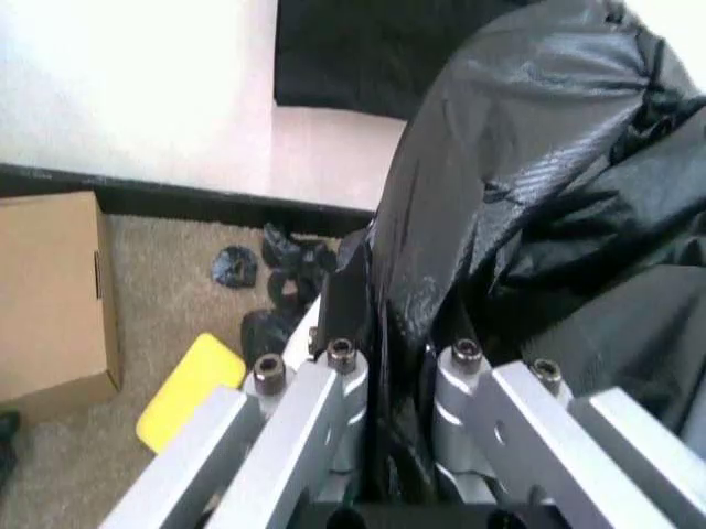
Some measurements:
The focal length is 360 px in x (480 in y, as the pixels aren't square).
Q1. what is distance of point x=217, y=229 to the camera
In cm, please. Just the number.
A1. 53.4

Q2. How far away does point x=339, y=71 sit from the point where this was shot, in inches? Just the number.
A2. 14.6

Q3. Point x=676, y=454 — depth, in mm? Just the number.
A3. 64

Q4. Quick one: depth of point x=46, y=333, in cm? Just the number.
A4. 36.1

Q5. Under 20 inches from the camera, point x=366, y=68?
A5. yep

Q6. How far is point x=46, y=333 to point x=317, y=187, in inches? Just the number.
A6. 13.3

